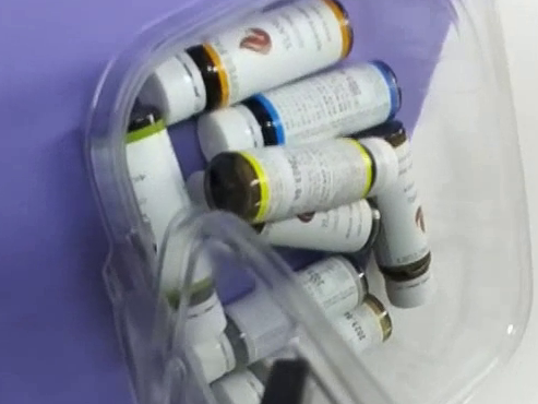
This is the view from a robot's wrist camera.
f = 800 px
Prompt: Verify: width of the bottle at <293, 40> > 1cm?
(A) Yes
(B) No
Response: A

